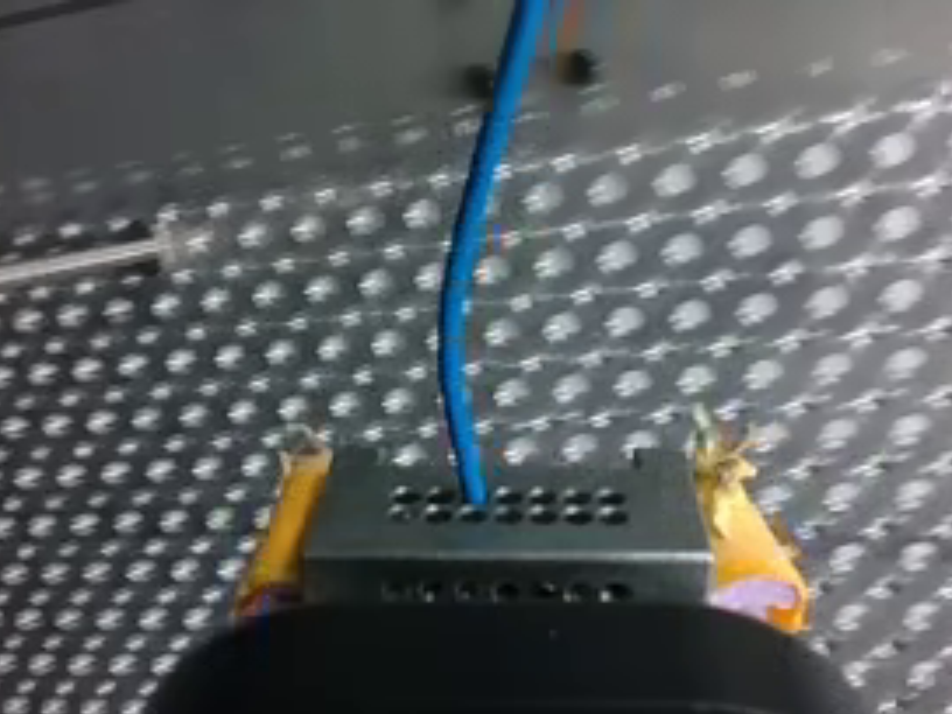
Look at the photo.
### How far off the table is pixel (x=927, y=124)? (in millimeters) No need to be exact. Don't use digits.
Zero millimetres

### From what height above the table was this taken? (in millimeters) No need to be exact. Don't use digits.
Three hundred nineteen millimetres

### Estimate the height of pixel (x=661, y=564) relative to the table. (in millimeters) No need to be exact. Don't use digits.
Two hundred seventeen millimetres

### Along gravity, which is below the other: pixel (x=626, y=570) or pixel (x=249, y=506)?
Pixel (x=249, y=506)

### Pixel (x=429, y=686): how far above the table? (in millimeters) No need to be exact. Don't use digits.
Two hundred fifty-one millimetres

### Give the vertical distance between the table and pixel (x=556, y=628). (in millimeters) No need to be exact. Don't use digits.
Two hundred forty-one millimetres

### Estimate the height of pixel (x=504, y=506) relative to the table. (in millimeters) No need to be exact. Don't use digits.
Two hundred twelve millimetres

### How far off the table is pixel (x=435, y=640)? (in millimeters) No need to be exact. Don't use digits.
Two hundred forty-six millimetres

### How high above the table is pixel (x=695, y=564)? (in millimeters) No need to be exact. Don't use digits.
Two hundred sixteen millimetres

